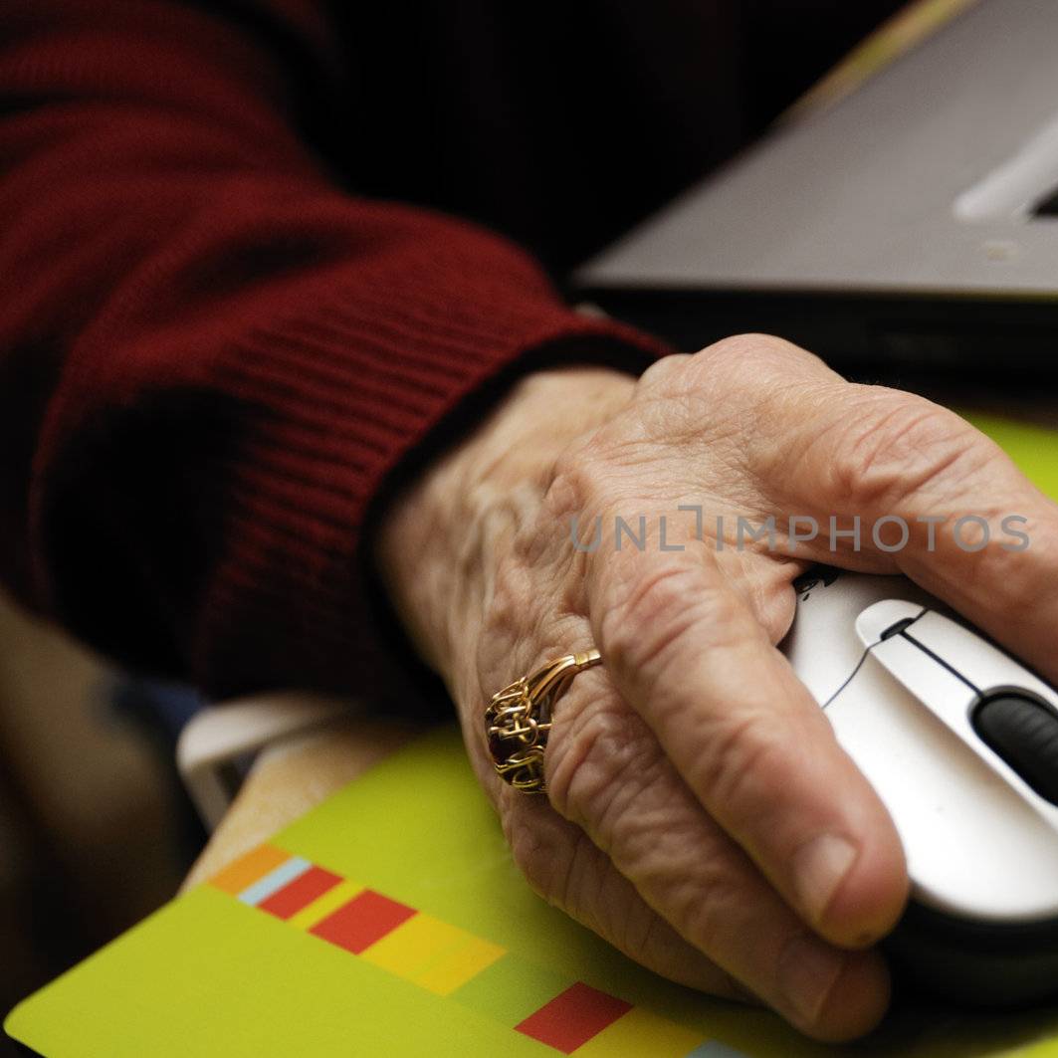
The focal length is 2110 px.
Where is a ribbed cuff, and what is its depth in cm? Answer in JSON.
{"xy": [357, 456], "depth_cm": 39.9}
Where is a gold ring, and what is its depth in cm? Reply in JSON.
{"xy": [529, 719], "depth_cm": 32.1}
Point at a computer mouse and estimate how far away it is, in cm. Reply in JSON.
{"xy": [1024, 797], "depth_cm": 27.1}
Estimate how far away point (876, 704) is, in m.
0.287
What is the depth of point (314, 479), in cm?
40.3
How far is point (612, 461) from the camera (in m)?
0.342
